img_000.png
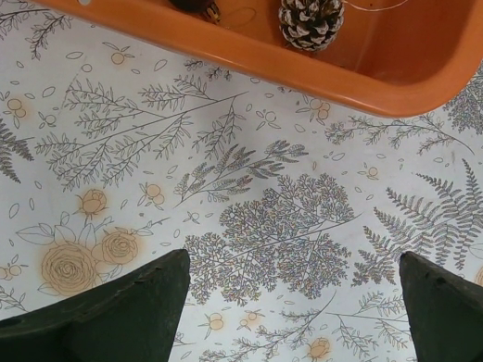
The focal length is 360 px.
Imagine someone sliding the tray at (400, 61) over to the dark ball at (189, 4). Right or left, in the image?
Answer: Left.
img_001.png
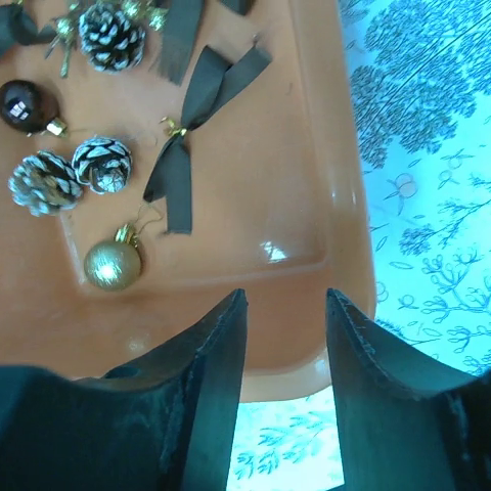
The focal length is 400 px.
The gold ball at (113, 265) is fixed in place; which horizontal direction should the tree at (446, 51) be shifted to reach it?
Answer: Left.
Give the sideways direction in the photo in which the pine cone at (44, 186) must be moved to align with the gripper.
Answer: Right.
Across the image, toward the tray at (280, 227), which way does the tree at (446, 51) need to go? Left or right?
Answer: Left.
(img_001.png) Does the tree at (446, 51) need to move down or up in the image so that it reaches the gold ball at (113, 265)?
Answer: Down.
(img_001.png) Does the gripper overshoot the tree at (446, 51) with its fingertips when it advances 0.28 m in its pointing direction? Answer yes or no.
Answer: Yes.
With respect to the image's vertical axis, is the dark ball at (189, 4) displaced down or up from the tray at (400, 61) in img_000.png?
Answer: Up.
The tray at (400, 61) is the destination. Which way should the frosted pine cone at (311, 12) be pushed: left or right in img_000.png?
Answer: Right.
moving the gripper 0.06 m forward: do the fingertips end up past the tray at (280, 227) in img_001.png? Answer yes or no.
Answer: No.
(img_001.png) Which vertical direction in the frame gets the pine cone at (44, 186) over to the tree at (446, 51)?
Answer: Up.
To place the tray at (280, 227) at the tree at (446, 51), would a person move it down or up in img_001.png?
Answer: Up.
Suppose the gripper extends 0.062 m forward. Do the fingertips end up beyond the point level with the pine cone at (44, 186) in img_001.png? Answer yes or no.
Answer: No.
